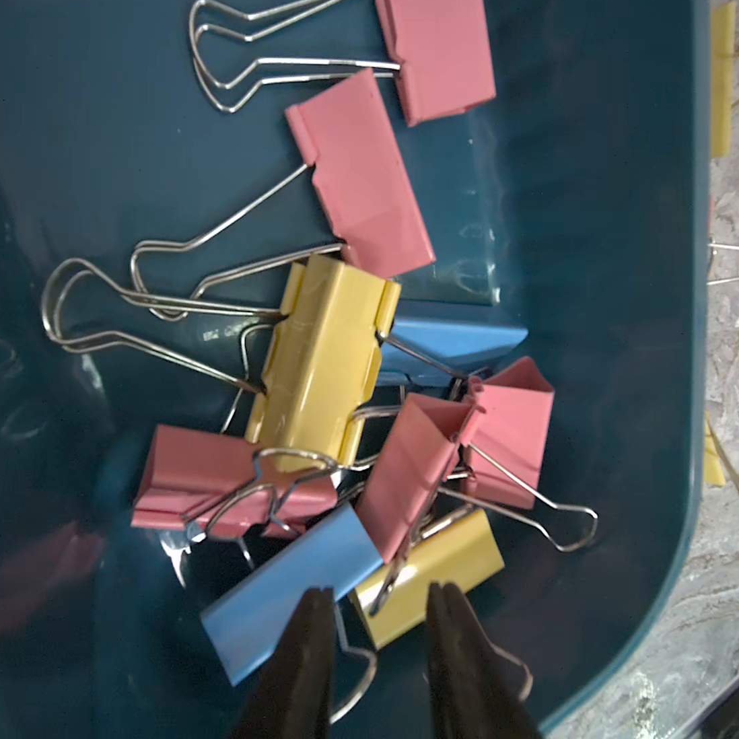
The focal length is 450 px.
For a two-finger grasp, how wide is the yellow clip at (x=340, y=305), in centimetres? Approx. 3.0cm.
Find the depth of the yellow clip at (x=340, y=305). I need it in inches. Approx. 4.3in.
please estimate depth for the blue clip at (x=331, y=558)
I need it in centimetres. Approx. 13.2cm.
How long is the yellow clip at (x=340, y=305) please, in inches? Approx. 1.7in.
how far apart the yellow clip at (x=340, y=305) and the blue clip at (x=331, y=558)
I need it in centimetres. Approx. 7.1cm.
